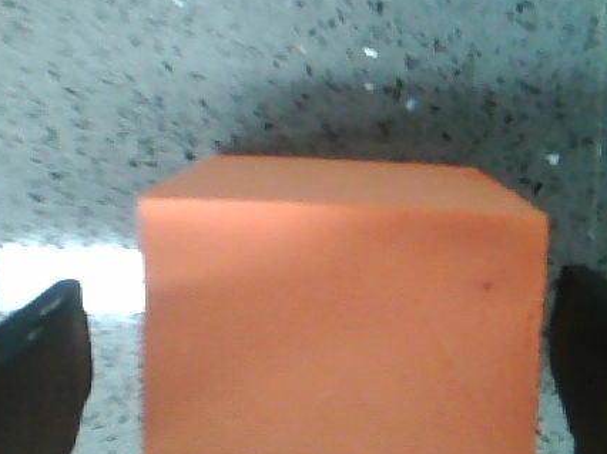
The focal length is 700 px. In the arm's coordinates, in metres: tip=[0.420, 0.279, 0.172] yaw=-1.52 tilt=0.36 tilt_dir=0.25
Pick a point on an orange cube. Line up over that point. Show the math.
Orange cube: pixel (344, 308)
Spot straight below the gripper: (336, 326)
Error right in the picture ≈ 0.002 m
Error up in the picture ≈ 0.006 m
Picture right, in the arm's axes = (cos(yaw), sin(yaw)) = (cos(-1.52), sin(-1.52)) = (0.051, -0.999)
Picture up, in the arm's axes = (-sin(yaw), cos(yaw)) = (0.999, 0.051)
Move = error right × picture right + error up × picture up = 0.002 × (0.051, -0.999) + 0.006 × (0.999, 0.051) = (0.006, -0.002) m
New position = tip + move = (0.420, 0.279) + (0.006, -0.002) = (0.426, 0.277) m
Length of the move = √(0.006² + (-0.002)²) = 0.006 m
Lined up to begin with (within 0.02 m)? 0.006 < 0.02, so yes
